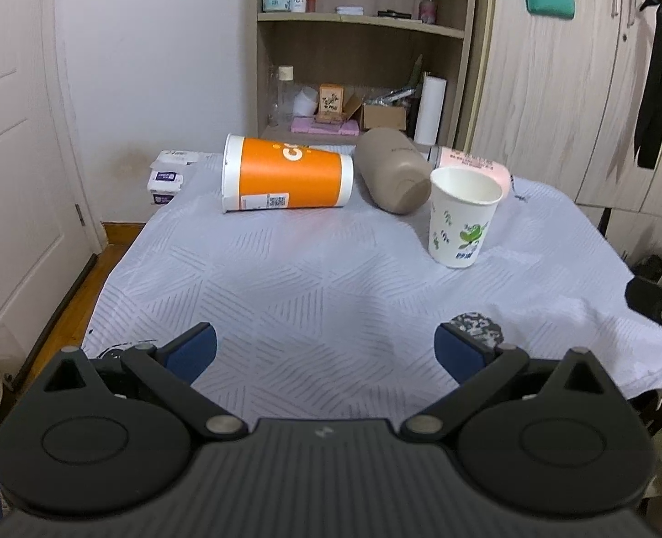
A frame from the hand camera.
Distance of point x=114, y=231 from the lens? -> The depth is 53.9 inches.
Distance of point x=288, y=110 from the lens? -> The depth is 34.7 inches.
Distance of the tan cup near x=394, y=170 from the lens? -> The depth is 13.8 inches.
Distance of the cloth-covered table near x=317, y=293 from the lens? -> The depth is 11.2 inches.
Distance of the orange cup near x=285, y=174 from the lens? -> The depth is 13.4 inches.
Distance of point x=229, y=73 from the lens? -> The depth is 38.3 inches.
